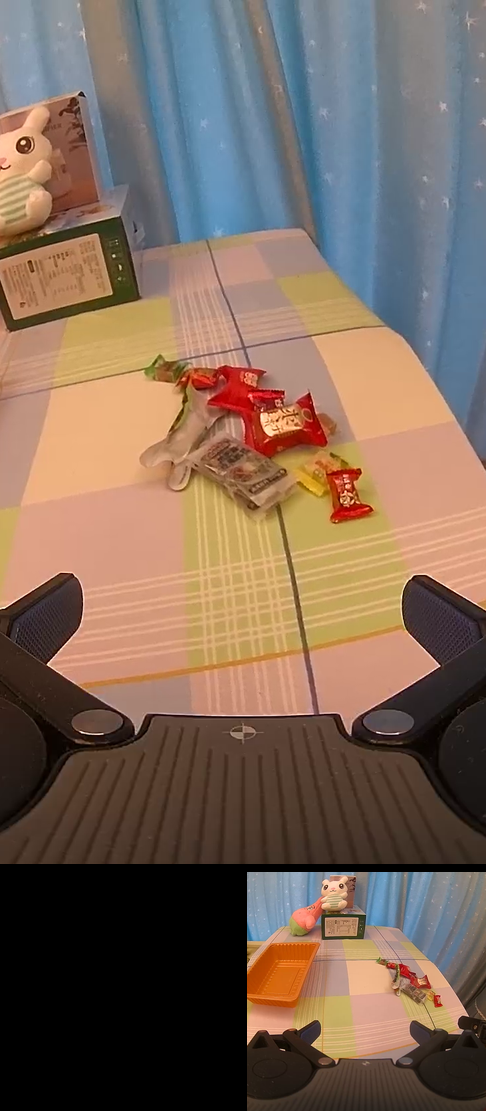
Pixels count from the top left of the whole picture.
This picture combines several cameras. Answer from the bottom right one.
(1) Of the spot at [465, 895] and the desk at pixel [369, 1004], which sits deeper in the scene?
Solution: spot at [465, 895]
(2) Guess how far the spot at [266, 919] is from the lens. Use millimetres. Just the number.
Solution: 883
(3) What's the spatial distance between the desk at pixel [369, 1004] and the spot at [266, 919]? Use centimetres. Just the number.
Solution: 127.4
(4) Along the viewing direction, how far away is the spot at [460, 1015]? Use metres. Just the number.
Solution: 0.380
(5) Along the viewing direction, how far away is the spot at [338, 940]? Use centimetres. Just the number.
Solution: 61.0
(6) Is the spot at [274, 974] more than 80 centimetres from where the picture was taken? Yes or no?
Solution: No
